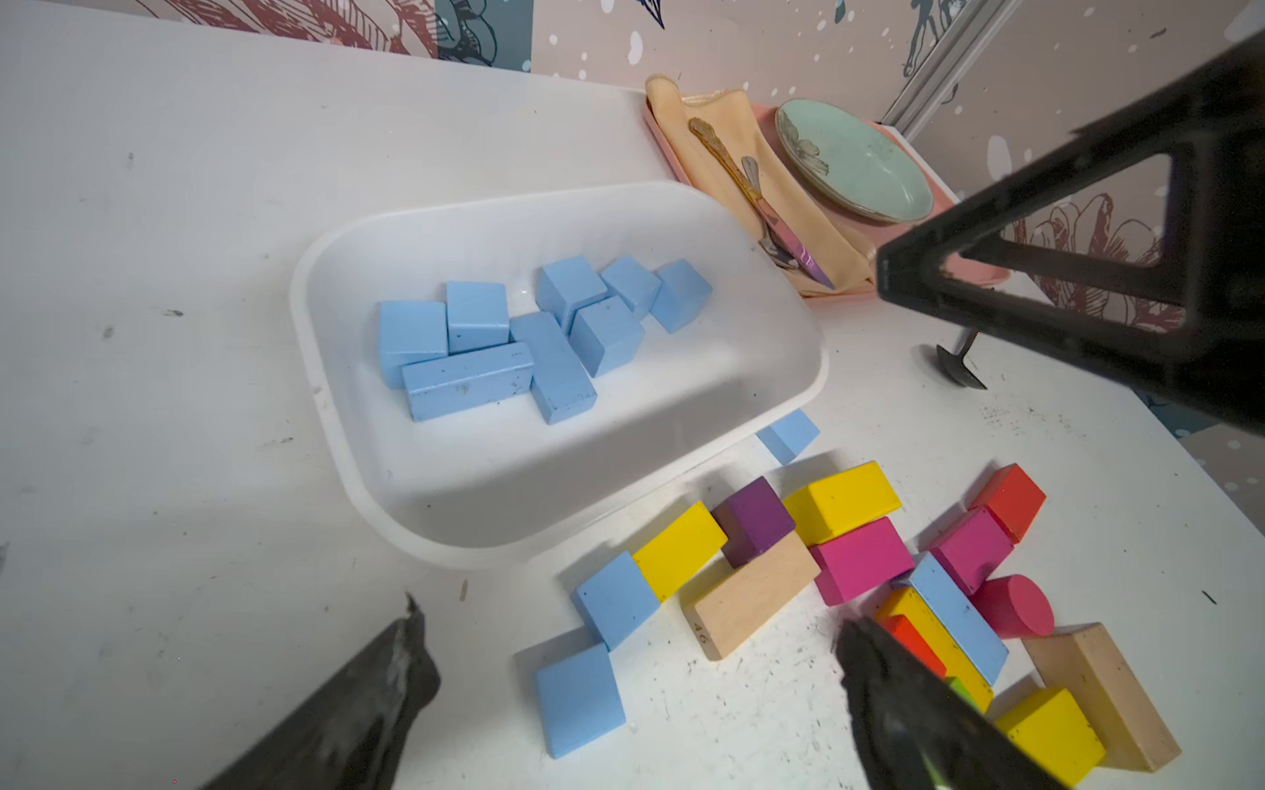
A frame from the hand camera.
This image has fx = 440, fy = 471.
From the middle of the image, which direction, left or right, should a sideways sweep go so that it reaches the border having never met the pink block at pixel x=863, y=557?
Left
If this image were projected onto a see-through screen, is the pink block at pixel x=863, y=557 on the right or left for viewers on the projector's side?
Right
